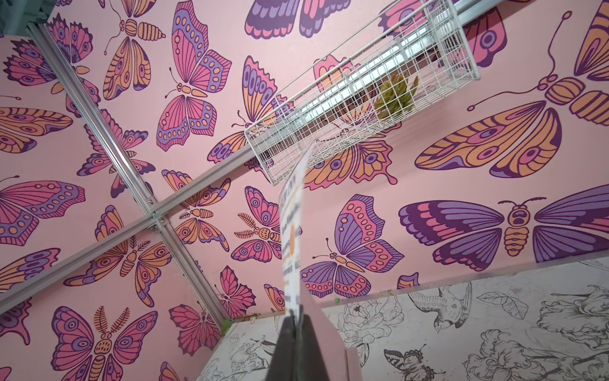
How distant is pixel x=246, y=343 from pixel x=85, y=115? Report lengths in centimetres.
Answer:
around 73.6 centimetres
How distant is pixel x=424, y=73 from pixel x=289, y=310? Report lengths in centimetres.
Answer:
around 43.8 centimetres
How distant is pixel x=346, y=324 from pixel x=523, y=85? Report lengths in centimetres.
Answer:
around 49.1 centimetres
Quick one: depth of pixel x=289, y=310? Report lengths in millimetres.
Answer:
around 98 millimetres
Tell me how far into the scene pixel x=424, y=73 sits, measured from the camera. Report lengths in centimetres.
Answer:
around 41.2 centimetres
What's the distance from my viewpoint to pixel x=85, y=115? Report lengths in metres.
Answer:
around 0.658 metres
